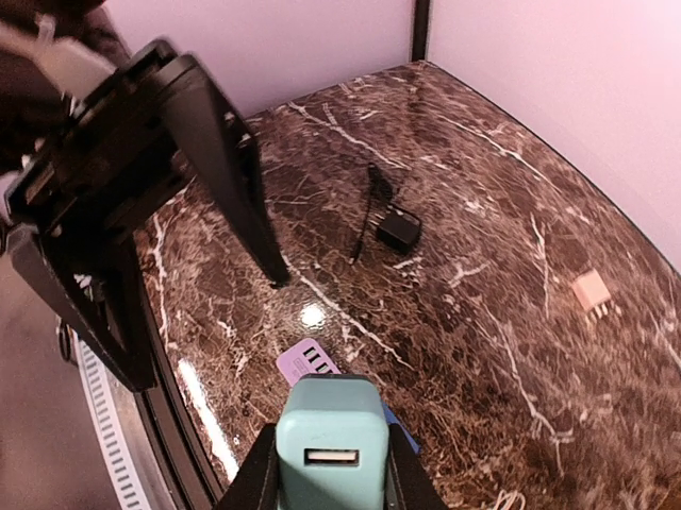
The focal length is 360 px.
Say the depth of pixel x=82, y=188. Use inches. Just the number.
4.6
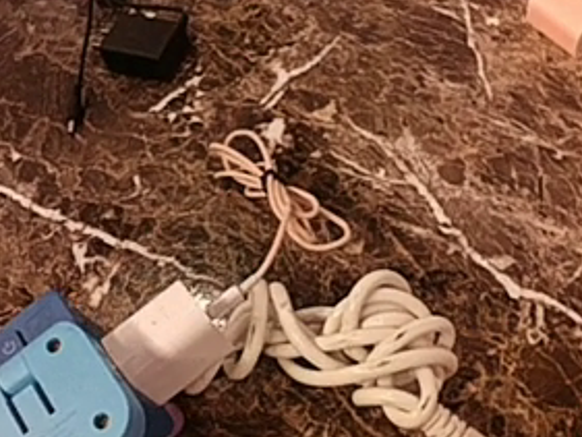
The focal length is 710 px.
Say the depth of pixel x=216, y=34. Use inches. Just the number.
18.2
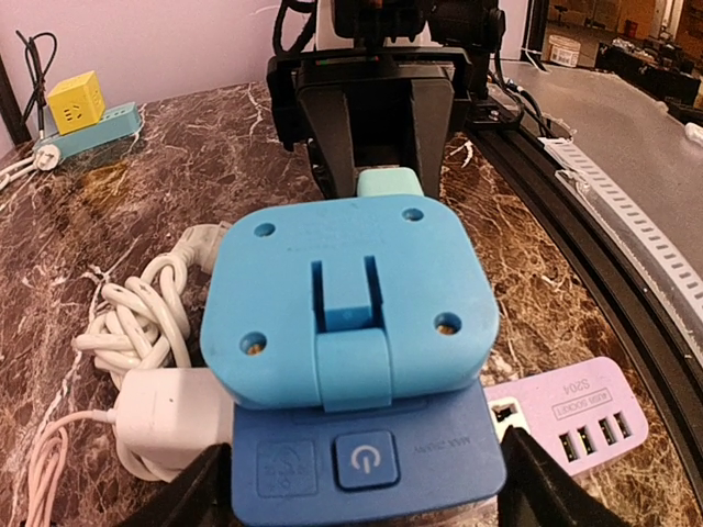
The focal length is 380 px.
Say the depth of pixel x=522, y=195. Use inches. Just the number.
11.4
